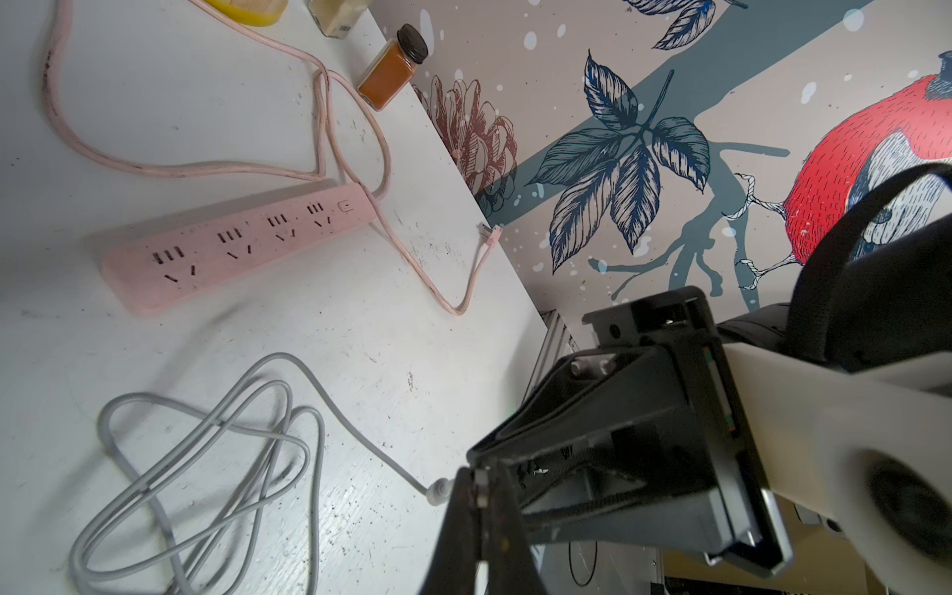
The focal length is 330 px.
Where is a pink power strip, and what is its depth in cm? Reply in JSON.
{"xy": [156, 271], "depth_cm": 22.3}
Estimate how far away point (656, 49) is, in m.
0.506
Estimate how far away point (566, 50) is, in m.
0.549
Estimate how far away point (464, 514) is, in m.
0.074
